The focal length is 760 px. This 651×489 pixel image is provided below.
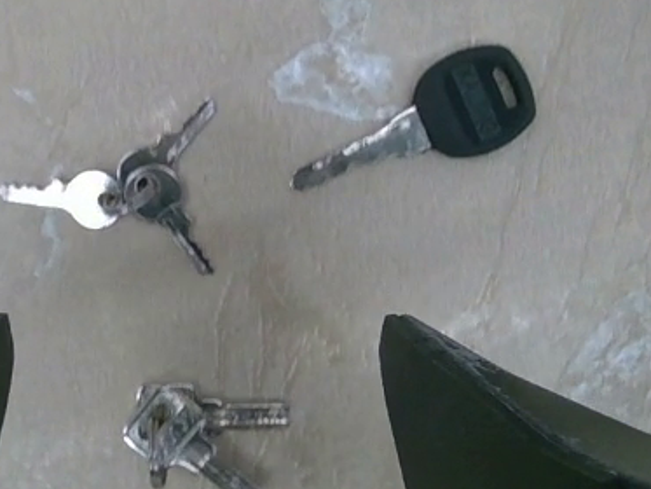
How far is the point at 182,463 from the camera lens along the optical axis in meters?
0.203

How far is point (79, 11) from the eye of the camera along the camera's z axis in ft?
0.603

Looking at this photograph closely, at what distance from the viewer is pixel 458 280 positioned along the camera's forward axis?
0.207 meters

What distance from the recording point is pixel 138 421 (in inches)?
7.90

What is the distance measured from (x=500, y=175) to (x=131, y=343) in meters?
0.106

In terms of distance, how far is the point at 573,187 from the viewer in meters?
0.207

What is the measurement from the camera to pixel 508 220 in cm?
20.6

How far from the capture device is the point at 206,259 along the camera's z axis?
0.646 feet

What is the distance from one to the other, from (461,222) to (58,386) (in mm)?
115

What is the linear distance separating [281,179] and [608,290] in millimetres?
90

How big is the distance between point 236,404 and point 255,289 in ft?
0.104

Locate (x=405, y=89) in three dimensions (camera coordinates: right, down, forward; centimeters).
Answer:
(2.0, -4.0, 19.8)

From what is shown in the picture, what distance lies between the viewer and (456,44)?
0.650 ft

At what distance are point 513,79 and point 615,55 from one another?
0.029 m

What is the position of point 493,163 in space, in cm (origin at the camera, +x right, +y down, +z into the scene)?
(4.2, -2.1, 20.4)

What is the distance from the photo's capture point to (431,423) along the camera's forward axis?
0.123 metres

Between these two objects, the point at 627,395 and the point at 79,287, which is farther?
the point at 627,395

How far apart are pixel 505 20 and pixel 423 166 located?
4.2 cm

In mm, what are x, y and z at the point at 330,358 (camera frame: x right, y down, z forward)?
(0, 30, 205)
